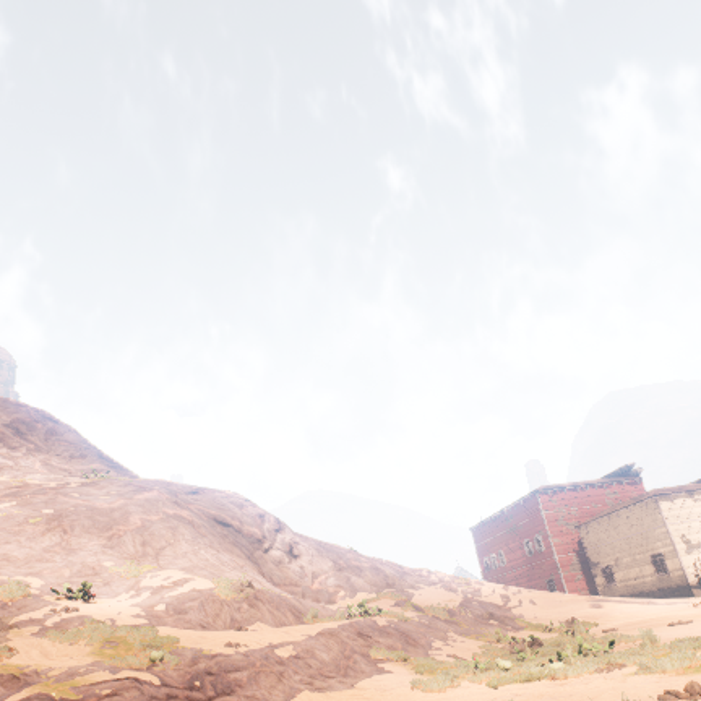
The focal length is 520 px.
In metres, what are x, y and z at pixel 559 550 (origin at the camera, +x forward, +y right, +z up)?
(44.07, 18.83, -18.30)

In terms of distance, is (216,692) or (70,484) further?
(70,484)

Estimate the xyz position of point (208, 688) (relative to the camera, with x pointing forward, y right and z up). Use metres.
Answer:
(8.44, -2.45, -5.90)

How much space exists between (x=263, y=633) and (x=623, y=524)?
120 feet

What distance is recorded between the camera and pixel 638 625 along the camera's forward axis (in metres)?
17.1

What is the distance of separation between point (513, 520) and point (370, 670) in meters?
44.0

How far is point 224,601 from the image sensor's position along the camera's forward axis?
44.8 feet

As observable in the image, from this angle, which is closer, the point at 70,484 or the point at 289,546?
the point at 70,484

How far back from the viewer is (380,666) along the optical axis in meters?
11.5

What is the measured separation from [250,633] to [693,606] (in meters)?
22.1

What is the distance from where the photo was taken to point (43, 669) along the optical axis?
8216 mm

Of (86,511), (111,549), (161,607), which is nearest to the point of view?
(161,607)

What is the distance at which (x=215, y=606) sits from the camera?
43.6 ft

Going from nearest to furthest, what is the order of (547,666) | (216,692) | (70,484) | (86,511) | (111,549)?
1. (216,692)
2. (547,666)
3. (111,549)
4. (86,511)
5. (70,484)

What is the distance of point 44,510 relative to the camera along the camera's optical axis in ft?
60.2

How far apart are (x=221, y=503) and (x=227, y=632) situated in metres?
14.5

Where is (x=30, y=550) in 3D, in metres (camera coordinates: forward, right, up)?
(15.28, -9.52, -6.09)

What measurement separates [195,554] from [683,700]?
1644 centimetres

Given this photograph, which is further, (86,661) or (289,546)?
(289,546)

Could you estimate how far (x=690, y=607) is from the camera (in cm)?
2154

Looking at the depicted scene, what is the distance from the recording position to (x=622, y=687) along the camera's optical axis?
674 centimetres

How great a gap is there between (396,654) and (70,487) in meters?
16.1

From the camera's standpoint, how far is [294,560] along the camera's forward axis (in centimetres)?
2626
